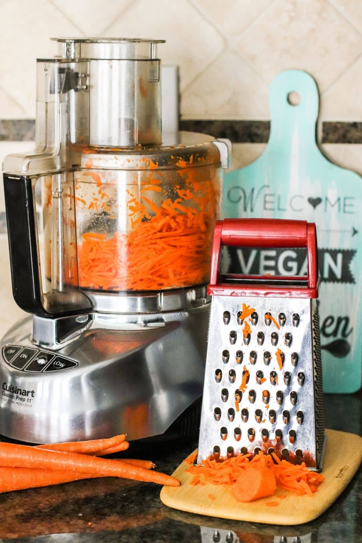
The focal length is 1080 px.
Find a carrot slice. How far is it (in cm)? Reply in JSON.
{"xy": [254, 484], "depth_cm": 100.1}
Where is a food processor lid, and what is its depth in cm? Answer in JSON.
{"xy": [157, 154], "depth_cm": 108.4}
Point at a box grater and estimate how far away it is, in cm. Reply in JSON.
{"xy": [264, 351], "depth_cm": 105.0}
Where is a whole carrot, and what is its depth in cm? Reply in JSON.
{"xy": [87, 445], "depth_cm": 105.6}
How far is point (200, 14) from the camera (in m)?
1.29
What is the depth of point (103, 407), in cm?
106.1
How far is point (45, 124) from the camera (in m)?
1.08
